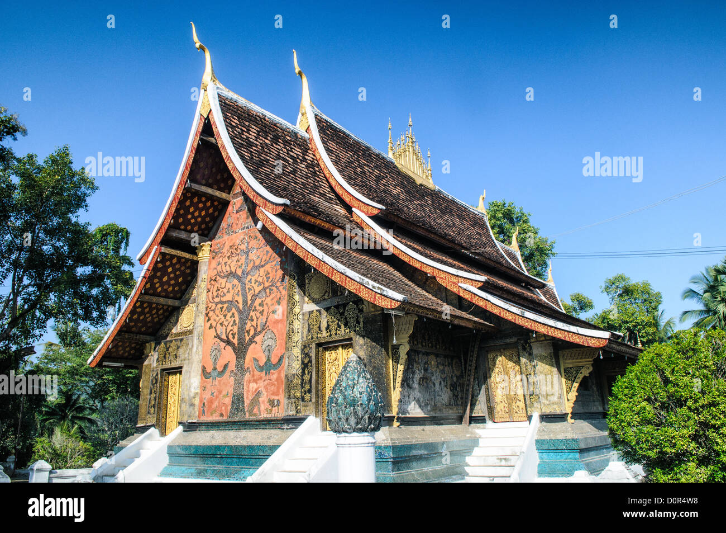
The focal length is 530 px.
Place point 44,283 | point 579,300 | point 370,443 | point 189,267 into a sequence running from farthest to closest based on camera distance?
point 579,300, point 44,283, point 189,267, point 370,443

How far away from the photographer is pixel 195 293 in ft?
36.3

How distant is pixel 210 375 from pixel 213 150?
432cm

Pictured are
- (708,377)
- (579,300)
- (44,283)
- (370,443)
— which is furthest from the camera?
(579,300)

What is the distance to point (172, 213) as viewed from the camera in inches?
404

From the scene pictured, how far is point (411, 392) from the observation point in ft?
26.6

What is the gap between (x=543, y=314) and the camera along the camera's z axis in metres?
10.6

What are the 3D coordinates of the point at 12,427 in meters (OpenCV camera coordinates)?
(-14.40, 6.61, 21.66)

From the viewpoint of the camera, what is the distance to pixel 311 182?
1071 cm

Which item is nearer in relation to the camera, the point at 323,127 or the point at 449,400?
the point at 449,400

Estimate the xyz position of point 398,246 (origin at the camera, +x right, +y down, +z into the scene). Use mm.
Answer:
(610, -346, 9062)

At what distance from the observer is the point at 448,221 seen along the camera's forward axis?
13.6 meters

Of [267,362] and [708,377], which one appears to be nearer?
[708,377]

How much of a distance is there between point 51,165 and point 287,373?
14.2m

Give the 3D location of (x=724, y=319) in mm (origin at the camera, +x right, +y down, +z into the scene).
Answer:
(12839, 1887, 18734)

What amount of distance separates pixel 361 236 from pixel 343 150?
3236 millimetres

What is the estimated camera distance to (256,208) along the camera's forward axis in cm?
1010

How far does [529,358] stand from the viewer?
8.80m

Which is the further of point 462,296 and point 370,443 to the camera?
point 462,296

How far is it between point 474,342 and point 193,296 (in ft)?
19.4

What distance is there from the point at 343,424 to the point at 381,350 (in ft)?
11.7

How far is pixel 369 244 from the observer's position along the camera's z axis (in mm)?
9711

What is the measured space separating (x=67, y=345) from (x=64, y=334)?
2.28 ft
